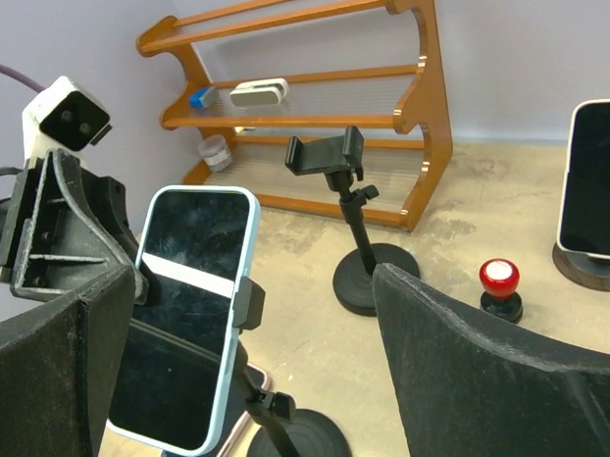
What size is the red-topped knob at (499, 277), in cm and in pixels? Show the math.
Actual size ≈ 3.7 cm
Edges: (485, 263), (513, 291)
Apparent size = √((513 − 485)² + (291 − 263)²) = 40 px
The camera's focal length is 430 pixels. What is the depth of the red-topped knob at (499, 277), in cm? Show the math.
Distance = focal length × actual size / apparent size = 430 × 3.7 / 40 = 39.8 cm
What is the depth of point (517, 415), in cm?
6.8
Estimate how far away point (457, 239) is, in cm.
56.0
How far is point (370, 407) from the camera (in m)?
0.452
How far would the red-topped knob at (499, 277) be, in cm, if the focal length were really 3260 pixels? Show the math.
Distance = focal length × actual size / apparent size = 3260 × 3.7 / 40 = 301.6 cm
